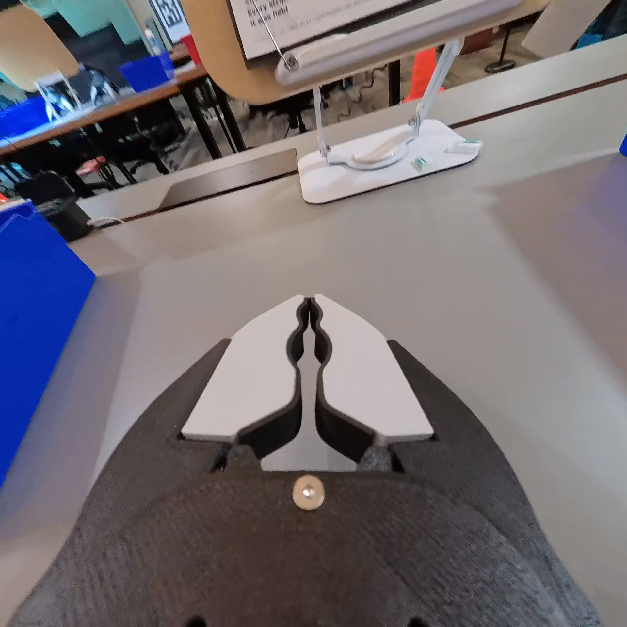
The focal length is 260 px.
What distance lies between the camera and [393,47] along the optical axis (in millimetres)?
228

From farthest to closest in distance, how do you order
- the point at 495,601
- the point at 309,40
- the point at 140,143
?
the point at 140,143 → the point at 309,40 → the point at 495,601

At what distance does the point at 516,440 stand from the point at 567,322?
0.301 feet

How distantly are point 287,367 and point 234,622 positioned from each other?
0.174ft

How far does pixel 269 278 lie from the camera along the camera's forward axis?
27.4 cm

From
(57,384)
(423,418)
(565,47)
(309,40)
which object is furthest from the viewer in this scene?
(565,47)

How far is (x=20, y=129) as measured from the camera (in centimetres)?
150.6

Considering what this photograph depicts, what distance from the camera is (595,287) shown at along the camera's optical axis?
0.18 m

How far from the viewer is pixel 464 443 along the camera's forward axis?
0.205 ft

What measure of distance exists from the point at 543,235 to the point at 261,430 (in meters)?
0.28

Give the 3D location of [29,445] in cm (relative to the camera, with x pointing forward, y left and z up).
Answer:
(21.3, 23.0, -10.7)

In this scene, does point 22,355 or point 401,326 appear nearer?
point 401,326

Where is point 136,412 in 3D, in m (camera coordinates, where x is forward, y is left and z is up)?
(0.209, 0.141, -0.079)

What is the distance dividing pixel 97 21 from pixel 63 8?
0.75 metres

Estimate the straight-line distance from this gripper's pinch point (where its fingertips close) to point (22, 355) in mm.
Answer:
275

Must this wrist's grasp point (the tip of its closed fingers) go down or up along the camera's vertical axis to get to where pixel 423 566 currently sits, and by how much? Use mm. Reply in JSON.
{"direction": "down", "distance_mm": 49}

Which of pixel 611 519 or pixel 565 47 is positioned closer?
pixel 611 519

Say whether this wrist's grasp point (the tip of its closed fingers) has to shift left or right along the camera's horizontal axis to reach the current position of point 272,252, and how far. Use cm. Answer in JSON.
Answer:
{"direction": "left", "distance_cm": 4.5}

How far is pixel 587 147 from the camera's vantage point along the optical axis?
0.935ft

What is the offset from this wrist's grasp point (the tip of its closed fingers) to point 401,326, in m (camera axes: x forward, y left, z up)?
(0.058, -0.069, -0.019)

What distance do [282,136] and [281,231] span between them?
116.42 inches

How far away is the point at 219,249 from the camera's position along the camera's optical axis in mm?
332

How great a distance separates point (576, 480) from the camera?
127 mm

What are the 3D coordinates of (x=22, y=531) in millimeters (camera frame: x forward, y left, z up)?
(172, 190, -142)

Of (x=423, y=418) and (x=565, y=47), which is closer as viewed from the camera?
(x=423, y=418)

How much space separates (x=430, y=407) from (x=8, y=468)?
31.0 cm

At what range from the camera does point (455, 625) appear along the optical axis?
36 mm
